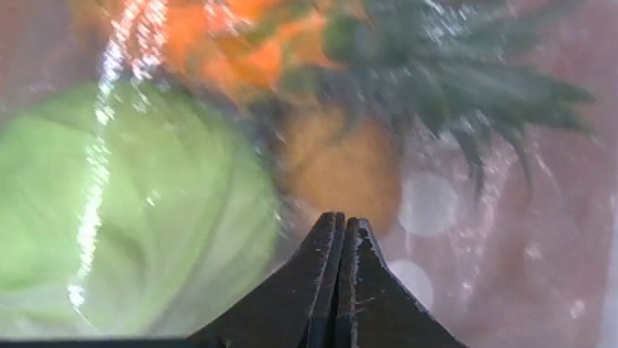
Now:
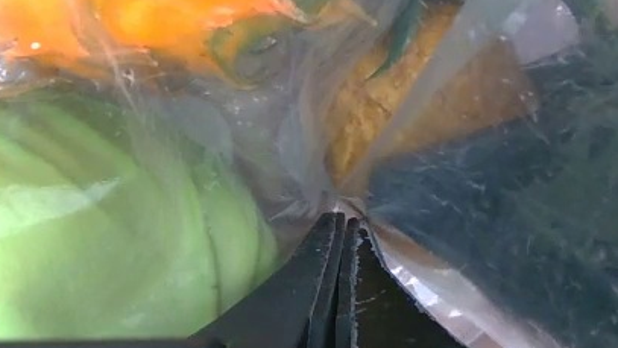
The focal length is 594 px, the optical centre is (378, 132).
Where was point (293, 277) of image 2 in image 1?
on the gripper
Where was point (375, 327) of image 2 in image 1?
on the gripper
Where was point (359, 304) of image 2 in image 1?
on the gripper
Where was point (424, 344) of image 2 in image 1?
on the gripper
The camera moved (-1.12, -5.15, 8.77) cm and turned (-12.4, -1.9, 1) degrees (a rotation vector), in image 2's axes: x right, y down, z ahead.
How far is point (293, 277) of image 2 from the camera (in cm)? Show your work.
Match in image 1: it moves with the camera, so can't triangulate
Depth ≈ 10.0 cm
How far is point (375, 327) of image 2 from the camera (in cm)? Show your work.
Match in image 1: it moves with the camera, so can't triangulate
Depth ≈ 8.0 cm
